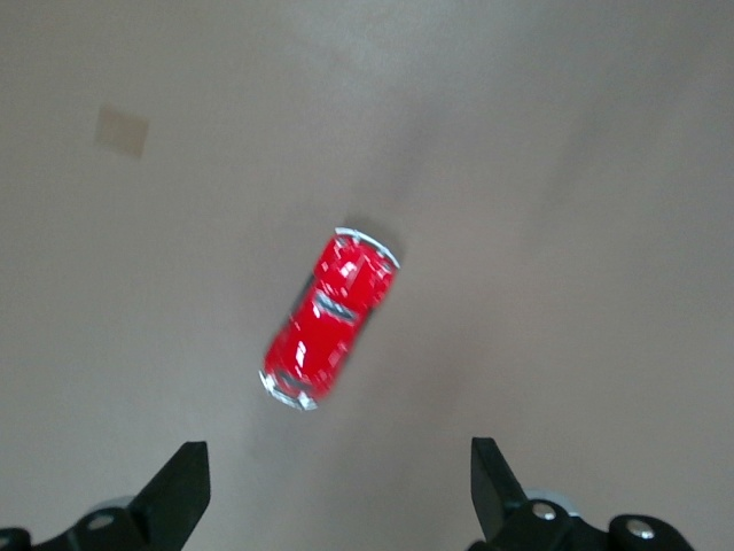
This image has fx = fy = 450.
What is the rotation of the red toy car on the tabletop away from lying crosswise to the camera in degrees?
61
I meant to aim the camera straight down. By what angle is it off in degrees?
10
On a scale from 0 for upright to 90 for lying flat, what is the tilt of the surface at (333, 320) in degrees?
86
